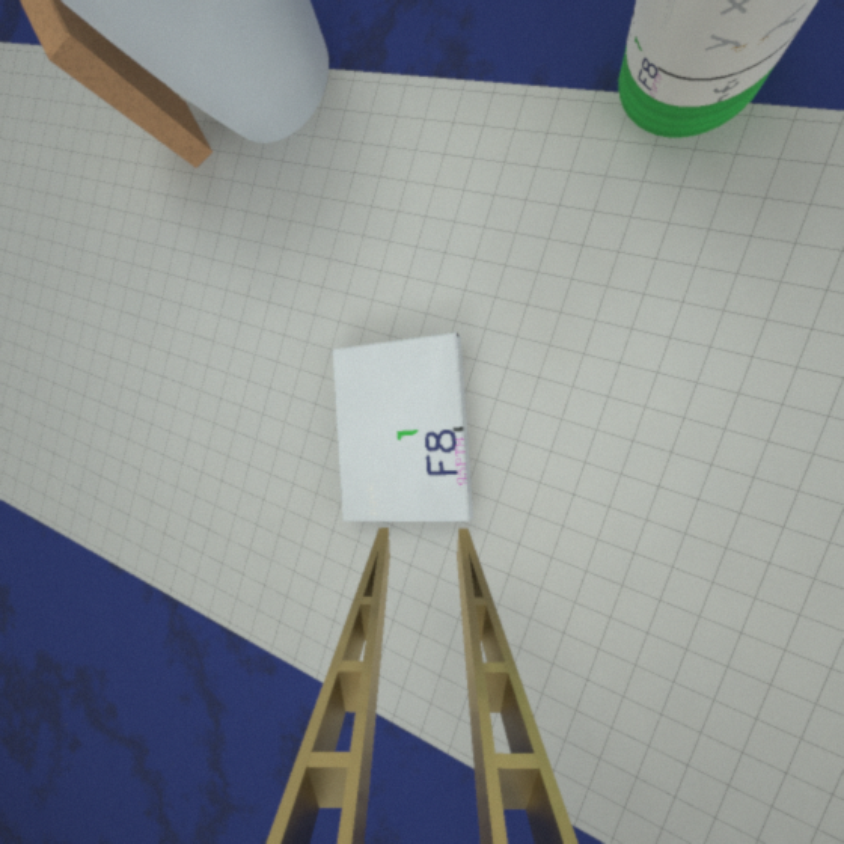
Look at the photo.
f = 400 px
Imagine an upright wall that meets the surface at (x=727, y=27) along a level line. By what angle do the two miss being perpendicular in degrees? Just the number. 90
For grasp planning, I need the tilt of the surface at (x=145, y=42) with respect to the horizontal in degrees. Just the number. 87
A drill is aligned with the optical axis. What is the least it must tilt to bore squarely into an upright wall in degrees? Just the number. 74
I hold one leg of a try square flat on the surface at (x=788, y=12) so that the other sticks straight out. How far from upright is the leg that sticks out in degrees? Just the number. 89
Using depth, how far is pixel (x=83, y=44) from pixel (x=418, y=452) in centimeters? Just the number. 19.2
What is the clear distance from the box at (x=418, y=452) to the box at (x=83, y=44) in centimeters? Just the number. 12.6
